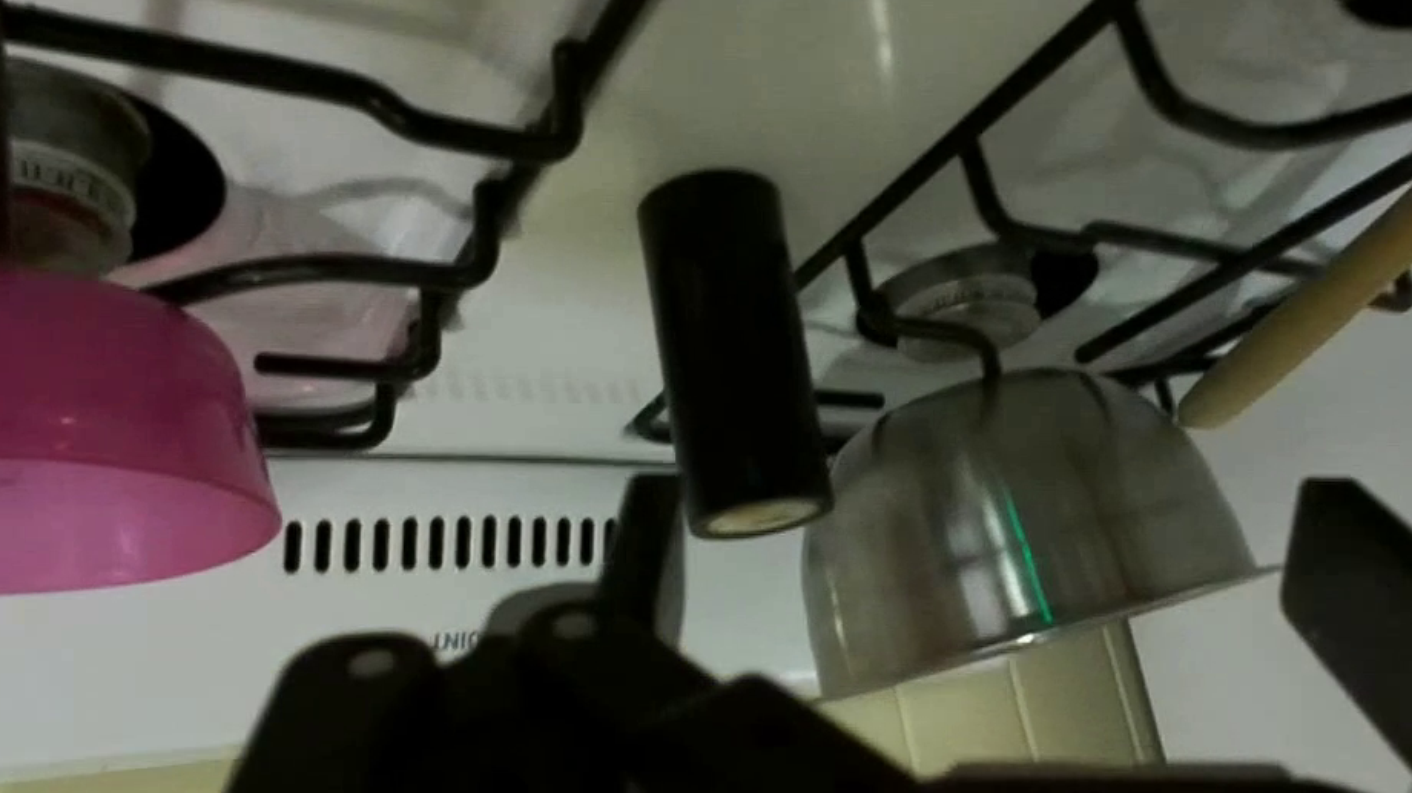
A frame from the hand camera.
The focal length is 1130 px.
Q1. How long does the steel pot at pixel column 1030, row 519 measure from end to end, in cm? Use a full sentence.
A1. At its longest, the steel pot at pixel column 1030, row 519 measures roughly 14.1 cm.

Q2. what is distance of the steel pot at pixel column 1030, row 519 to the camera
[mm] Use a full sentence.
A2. From where the picture was taken, the steel pot at pixel column 1030, row 519 is about 354 mm away.

